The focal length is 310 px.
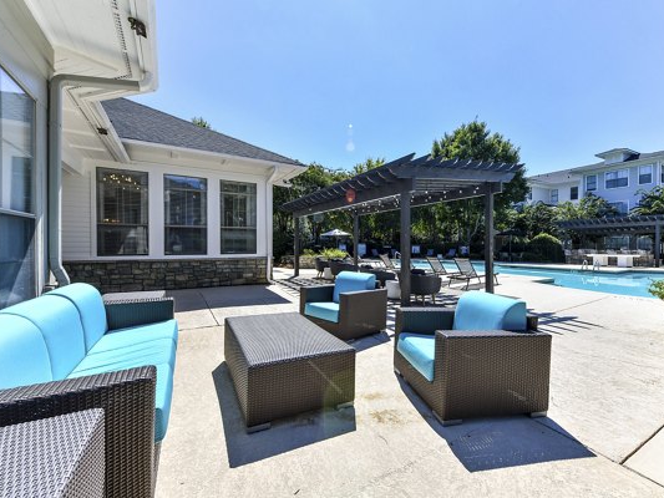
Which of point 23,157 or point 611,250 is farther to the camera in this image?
point 611,250

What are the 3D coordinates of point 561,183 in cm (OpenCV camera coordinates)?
(2268, -645, 2979)

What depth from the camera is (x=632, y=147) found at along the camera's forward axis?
80.5 feet

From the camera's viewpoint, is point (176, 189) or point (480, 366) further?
point (176, 189)

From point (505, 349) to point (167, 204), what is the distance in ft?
27.8

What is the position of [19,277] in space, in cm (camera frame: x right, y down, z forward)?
(-325, 29, 345)

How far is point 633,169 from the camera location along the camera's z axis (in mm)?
23803

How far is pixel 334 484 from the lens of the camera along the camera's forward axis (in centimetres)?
177

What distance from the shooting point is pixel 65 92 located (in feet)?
15.4

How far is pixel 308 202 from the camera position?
34.1 ft

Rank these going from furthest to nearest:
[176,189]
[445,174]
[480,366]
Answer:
[176,189], [445,174], [480,366]

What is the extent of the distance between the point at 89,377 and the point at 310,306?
3.16 m

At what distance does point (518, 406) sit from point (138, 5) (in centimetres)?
497

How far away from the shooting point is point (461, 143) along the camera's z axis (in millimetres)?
19945

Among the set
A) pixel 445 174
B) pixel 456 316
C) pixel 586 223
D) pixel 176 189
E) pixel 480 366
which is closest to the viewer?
pixel 480 366

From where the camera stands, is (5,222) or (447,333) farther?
(5,222)

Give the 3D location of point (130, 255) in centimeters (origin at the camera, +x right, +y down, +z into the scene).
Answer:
(-503, 17, 813)

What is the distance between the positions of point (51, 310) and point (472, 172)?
653 centimetres

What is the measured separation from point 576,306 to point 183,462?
7277 mm

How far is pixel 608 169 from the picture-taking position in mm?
25101

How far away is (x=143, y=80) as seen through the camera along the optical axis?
4.45 metres

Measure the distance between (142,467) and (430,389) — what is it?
75.8 inches

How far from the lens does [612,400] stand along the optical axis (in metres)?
2.57
